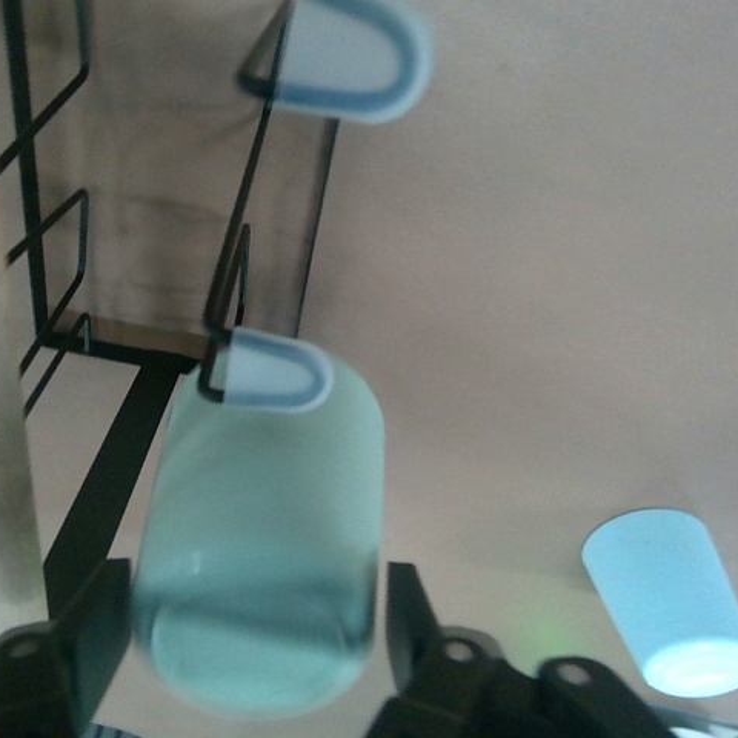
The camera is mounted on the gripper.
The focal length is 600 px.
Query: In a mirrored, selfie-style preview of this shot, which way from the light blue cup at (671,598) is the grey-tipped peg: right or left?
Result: right
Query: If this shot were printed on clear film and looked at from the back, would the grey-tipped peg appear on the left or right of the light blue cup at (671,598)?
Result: right
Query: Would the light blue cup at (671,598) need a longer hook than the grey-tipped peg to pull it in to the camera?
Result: yes
